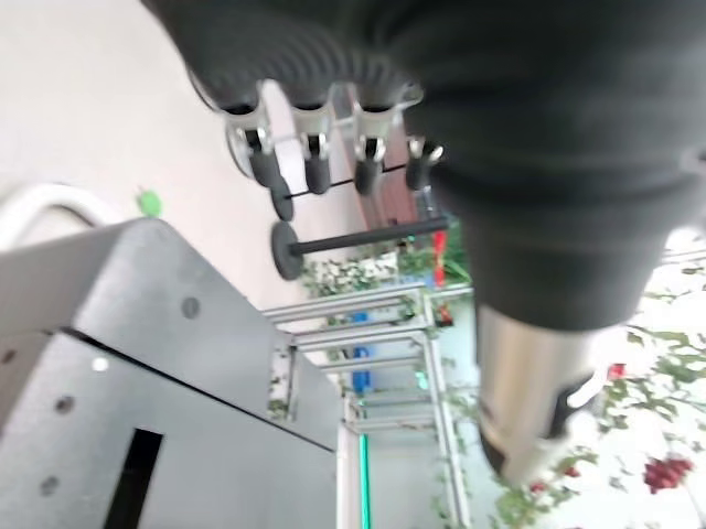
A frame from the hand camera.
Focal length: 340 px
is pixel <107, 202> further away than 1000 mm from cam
No
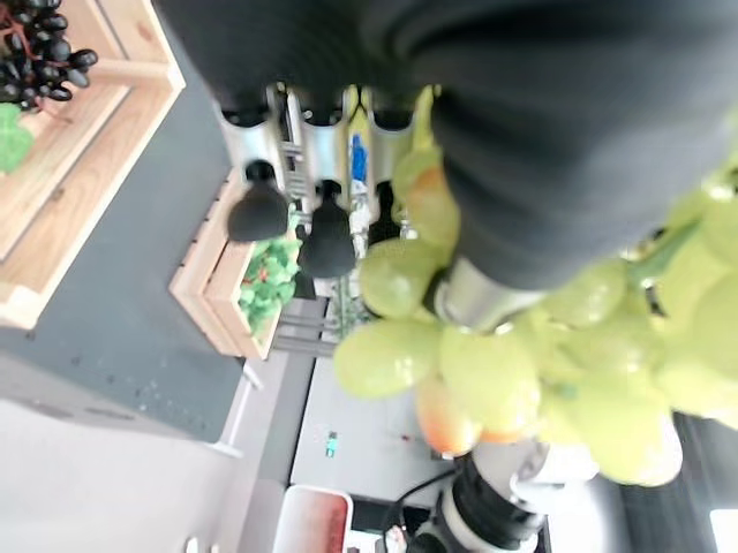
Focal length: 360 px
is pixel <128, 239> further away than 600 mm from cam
No
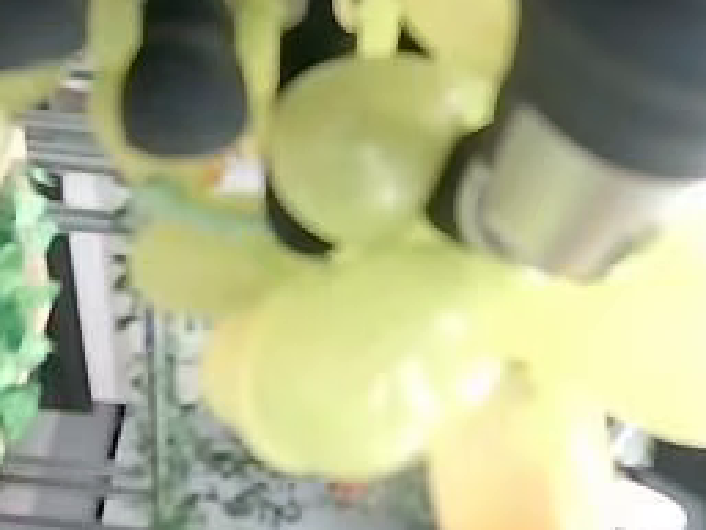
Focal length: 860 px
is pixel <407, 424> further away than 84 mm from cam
Yes
